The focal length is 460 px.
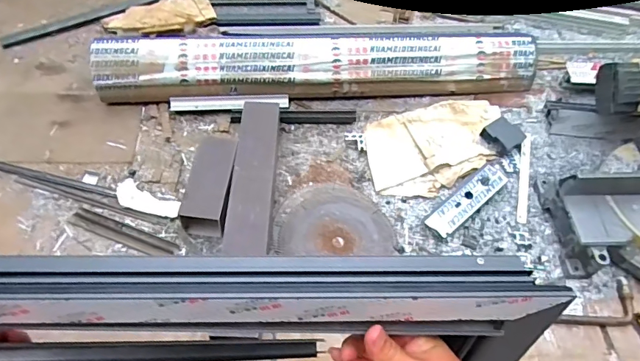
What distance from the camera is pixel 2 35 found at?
1.160 metres

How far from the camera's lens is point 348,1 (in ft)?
4.324

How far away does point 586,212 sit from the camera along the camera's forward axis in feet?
2.889

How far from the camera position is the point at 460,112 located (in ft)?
3.662

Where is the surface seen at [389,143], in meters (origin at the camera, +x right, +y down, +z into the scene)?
(0.162, -0.087, 1.068)

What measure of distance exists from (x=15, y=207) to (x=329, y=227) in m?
0.637

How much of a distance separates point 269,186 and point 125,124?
1.324 feet

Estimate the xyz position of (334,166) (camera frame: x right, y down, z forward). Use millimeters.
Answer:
(33, -31, 1053)

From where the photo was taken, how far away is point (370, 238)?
3.063 ft

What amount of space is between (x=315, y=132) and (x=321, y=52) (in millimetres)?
188

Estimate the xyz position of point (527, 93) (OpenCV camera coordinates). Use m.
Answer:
(0.531, -0.223, 1.168)

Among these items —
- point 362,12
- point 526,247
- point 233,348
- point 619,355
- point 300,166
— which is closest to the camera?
point 233,348

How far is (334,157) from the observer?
106.9cm

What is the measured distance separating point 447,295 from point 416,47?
826 mm

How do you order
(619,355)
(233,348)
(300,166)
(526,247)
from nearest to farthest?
(233,348) < (619,355) < (526,247) < (300,166)

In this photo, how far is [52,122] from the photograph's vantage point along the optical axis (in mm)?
1060

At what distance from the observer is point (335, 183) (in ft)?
3.370

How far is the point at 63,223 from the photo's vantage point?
918mm

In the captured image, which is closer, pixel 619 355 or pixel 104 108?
pixel 619 355

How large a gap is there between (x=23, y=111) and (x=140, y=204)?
0.399m

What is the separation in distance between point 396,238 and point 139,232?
0.522 m

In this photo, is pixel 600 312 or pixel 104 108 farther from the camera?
pixel 104 108

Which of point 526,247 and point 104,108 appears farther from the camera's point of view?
point 104,108
